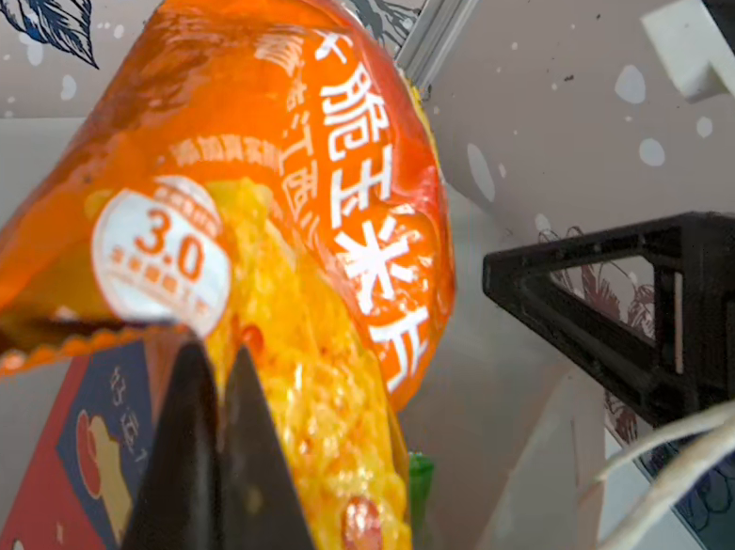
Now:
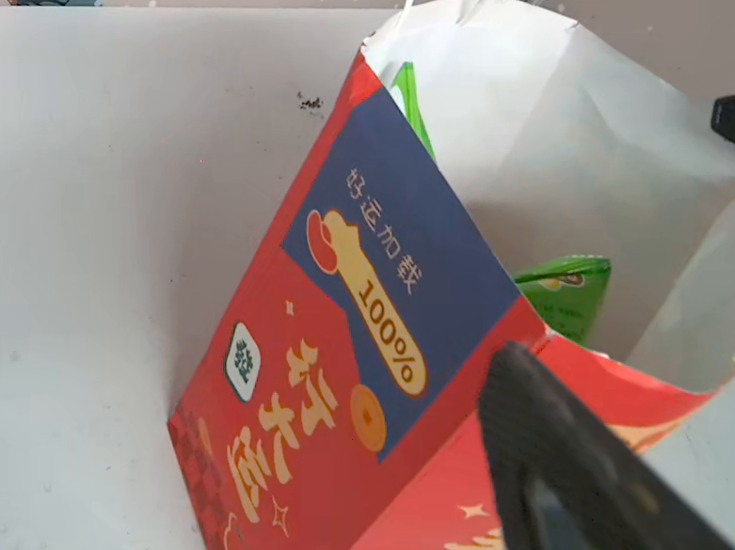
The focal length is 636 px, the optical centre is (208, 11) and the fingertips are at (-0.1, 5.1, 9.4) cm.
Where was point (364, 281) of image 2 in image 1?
[123, 515]
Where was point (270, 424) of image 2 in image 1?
out of view
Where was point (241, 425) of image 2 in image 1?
out of view
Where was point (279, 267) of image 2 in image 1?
[53, 478]
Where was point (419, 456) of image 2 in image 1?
out of view
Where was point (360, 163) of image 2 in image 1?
[123, 360]
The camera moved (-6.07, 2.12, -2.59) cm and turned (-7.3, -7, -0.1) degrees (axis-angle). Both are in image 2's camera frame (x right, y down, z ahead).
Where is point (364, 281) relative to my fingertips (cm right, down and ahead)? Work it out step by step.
Match in image 1: (123, 515)
Lens distortion: small
Corrected for the turn = (123, 515) rotated by (7.3, 7, 0.1) degrees = (204, 391)
Parallax in x = 204 - 364 = -160 px
Pixels from centre = 204 - 208 = -4 px
Depth = (focal length × move right - pixels from centre × move ahead) / parallax = (636 × (-6.07) - (-4) × (-2.59)) / (-160) = (-3860.52 - 10.36) / (-160) = -3870.88 / (-160) = 24.2 cm
Right of the camera ≈ 6.0 cm
Down from the camera ≈ 9.6 cm
From the fingertips = (right, down, depth) - fingertips = (6.0, 9.6, 24.2) - (-0.1, 5.1, 9.4) = (6.1, 4.5, 14.8) cm
If I closed now, would that point be between the fingertips? no
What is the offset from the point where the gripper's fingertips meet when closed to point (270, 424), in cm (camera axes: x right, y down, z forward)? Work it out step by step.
Match in image 1: out of view, so can't triangulate
Depth ≈ 29.5 cm
Right of the camera ≈ 2.9 cm
Down from the camera ≈ 18.0 cm
From the fingertips = (right, down, depth) - fingertips = (2.9, 18.0, 29.5) - (-0.1, 5.1, 9.4) = (3.0, 12.9, 20.1) cm
If I closed now, would that point be between the fingertips? no
